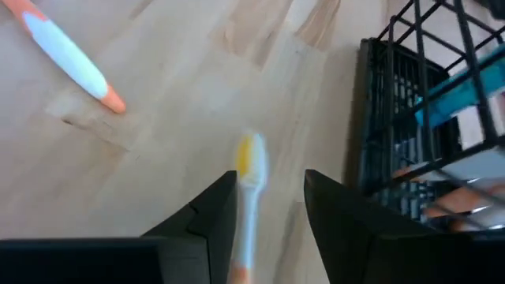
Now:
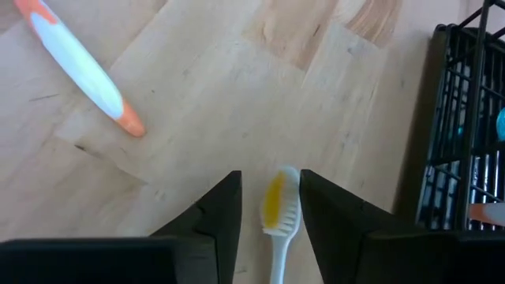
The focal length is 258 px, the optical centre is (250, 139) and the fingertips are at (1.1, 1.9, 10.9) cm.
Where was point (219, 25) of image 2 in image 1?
[189, 30]
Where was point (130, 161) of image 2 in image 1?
[113, 132]
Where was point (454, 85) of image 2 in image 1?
[376, 81]
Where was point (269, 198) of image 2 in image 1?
[238, 160]
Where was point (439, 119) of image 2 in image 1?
[369, 106]
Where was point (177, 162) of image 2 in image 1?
[154, 133]
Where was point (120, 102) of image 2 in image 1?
[104, 85]
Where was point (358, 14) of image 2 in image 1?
[303, 26]
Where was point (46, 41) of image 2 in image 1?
[36, 35]
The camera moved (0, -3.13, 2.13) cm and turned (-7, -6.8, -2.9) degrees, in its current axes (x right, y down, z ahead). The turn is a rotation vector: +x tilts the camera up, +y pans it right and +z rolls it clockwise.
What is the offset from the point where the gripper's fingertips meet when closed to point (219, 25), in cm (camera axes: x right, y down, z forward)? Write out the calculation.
Same point in image 1: (189, 30)
Lens distortion: small
Corrected for the turn = (189, 30) rotated by (7, 6.8, 2.9) degrees = (224, -9)
Parallax in y = -9 - 25 = -34 px
Pixels from centre = -9 - 139 = -148 px
Depth = (focal length * move down - pixels from centre * move ahead) / parallax = (258 * (-3.13) - (-148) * 2.13) / (-34) = (-807.54 - (-315.24)) / (-34) = -492.3 / (-34) = 14.5 cm
Right of the camera = (x - centre x) * depth / focal length = (219 - 250) * 14.5 / 258 = -1.7 cm
Down from the camera = (y - centre y) * depth / focal length = (25 - 139) * 14.5 / 258 = -6.4 cm
Offset = (right, down, depth) - fingertips = (-1.7, -6.4, 14.5) - (1.1, 1.9, 10.9) = (-2.8, -8.3, 3.6) cm
Between the fingers? no
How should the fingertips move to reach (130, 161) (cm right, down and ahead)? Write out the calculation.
Same point in image 1: (113, 132)
Lens distortion: small
Corrected for the turn = (113, 132) rotated by (7, 6.8, 2.9) degrees = (150, 95)
Parallax in y = 95 - 161 = -66 px
Pixels from centre = 95 - 139 = -44 px
Depth = (focal length * move down - pixels from centre * move ahead) / parallax = (258 * (-3.13) - (-44) * 2.13) / (-66) = (-807.54 - (-93.72)) / (-66) = -713.82 / (-66) = 10.8 cm
Right of the camera = (x - centre x) * depth / focal length = (130 - 250) * 10.8 / 258 = -5.0 cm
Down from the camera = (y - centre y) * depth / focal length = (161 - 139) * 10.8 / 258 = 0.9 cm
Offset = (right, down, depth) - fingertips = (-5.0, 0.9, 10.8) - (1.1, 1.9, 10.9) = (-6.1, -1.0, -0.1) cm
Between the fingers? no
